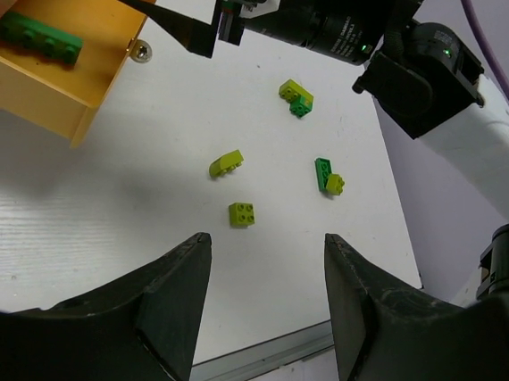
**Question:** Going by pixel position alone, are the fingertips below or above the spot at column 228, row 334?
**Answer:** above

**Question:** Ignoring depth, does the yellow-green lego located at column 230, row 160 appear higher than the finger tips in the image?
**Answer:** yes

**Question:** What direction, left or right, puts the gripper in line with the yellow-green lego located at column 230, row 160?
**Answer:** left

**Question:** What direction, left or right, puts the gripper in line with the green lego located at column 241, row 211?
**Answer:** left

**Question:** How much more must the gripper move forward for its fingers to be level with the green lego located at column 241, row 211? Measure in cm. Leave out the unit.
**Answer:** 23.9

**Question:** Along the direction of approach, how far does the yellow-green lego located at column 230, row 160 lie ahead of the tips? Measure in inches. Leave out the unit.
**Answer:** 11.7

